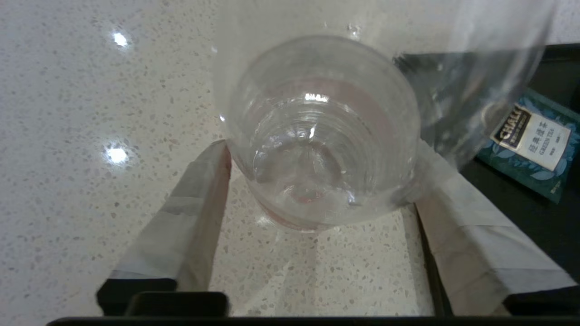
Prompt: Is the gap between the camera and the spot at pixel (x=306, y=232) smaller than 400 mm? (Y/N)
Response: Y.

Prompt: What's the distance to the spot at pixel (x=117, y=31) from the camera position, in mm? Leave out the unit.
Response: 245

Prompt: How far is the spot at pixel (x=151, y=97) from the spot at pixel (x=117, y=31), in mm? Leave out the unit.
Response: 69

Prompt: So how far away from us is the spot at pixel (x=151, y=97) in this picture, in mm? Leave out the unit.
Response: 232

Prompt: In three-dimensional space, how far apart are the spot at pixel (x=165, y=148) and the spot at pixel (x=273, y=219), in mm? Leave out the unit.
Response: 98

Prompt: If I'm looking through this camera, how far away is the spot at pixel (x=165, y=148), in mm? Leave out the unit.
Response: 222

